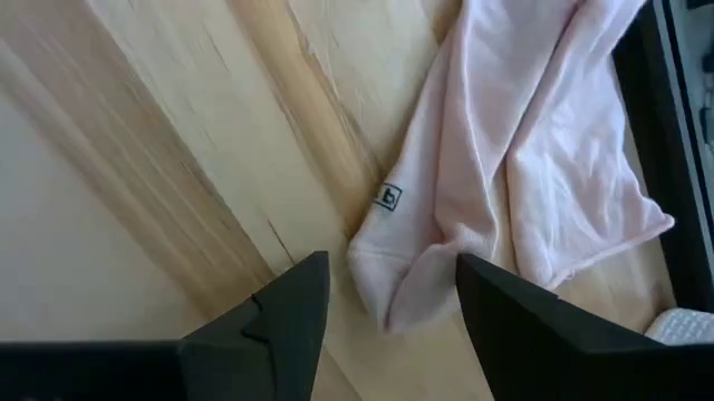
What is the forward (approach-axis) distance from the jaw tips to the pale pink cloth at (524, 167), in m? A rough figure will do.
0.04 m
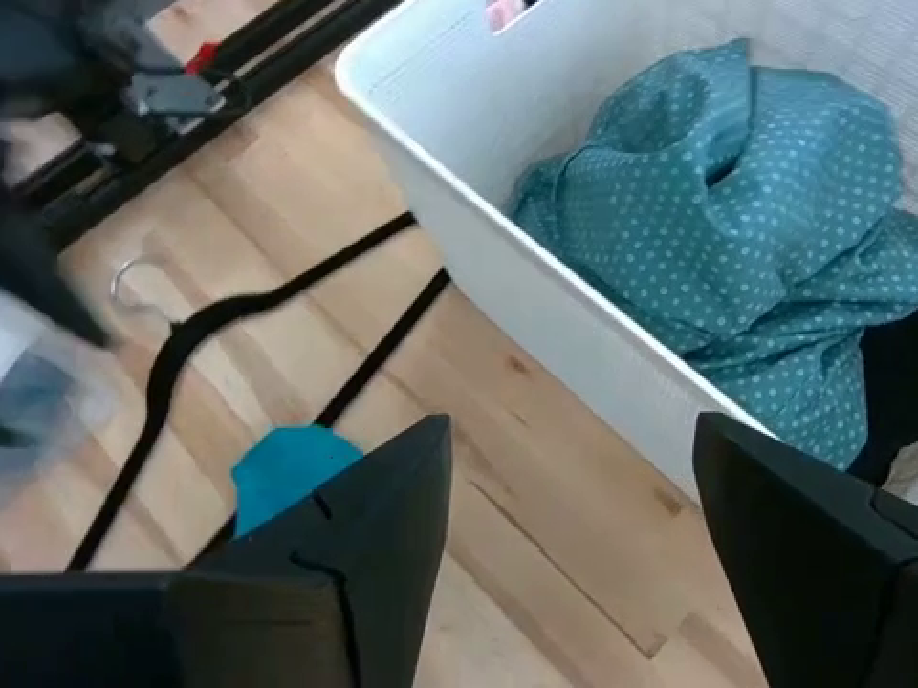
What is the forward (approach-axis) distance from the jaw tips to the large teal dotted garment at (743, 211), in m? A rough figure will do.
0.18 m
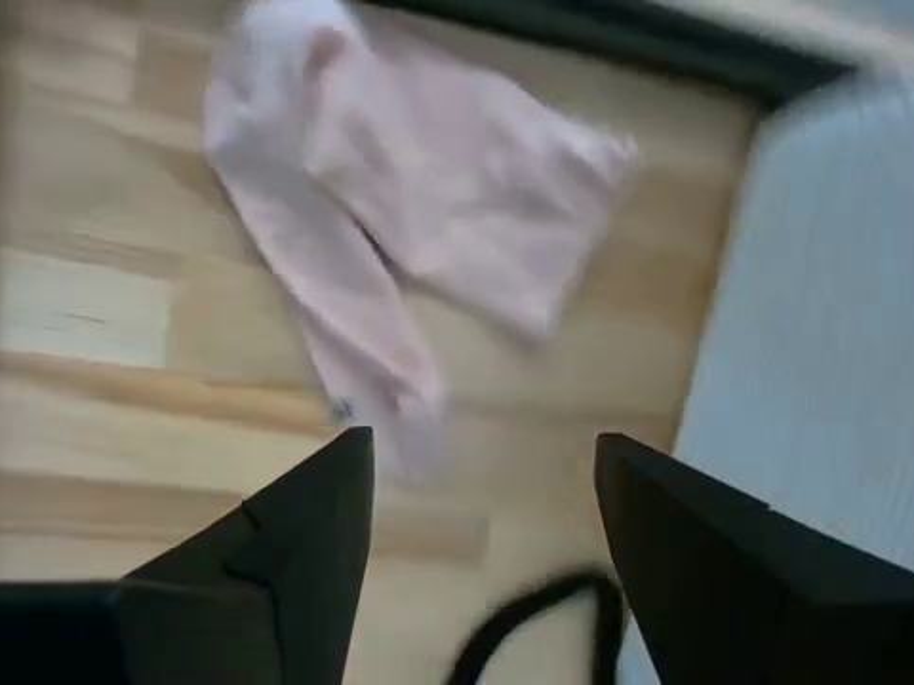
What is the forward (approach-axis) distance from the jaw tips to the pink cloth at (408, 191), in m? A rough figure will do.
0.13 m
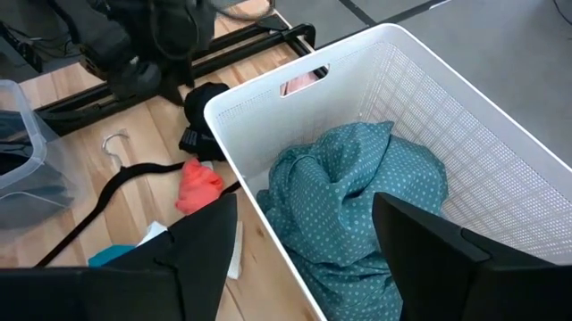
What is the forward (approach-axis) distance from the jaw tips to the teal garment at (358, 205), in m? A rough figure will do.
0.16 m
